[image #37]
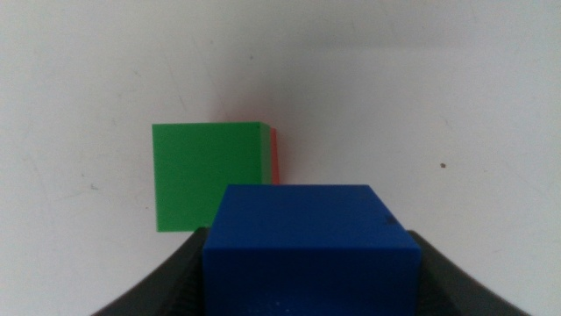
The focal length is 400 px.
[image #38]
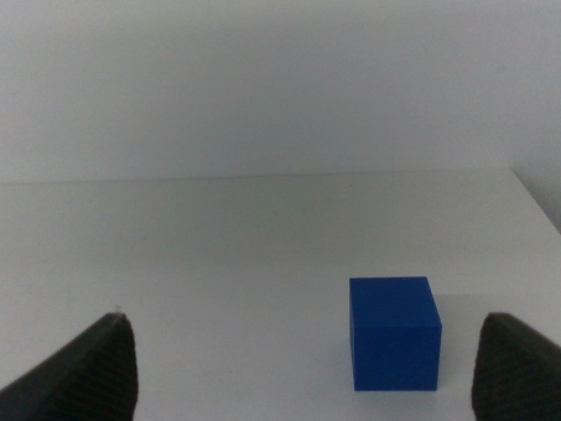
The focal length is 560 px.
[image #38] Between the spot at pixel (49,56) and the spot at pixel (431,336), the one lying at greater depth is the spot at pixel (49,56).
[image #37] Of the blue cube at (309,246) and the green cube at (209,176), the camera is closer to the blue cube.
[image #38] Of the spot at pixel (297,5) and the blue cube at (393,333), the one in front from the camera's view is the blue cube at (393,333).
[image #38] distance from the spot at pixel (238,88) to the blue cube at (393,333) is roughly 37.7 cm
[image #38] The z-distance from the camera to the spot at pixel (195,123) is 63.6 cm.
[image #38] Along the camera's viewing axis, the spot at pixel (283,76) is 60.8 cm out.
